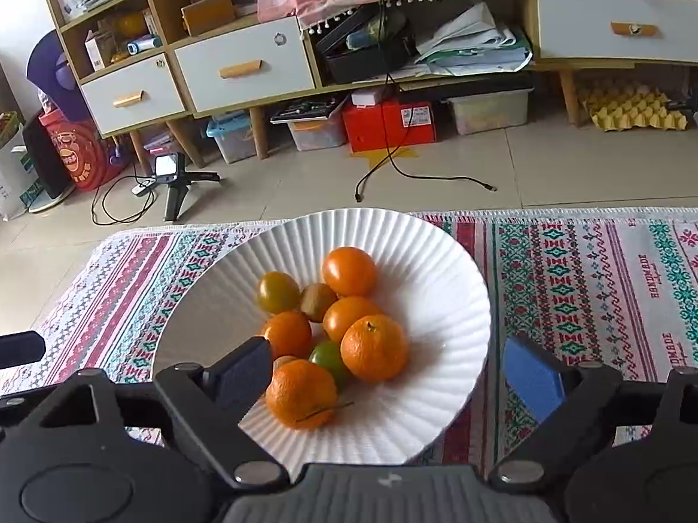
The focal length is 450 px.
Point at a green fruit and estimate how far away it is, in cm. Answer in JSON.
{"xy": [326, 355], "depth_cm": 24.6}
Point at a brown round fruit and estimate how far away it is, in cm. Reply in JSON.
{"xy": [317, 296], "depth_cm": 28.0}
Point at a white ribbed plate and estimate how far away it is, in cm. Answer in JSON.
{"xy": [433, 287], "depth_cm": 26.7}
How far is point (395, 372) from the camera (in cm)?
22.9
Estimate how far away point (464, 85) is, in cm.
103.7
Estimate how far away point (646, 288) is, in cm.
27.1
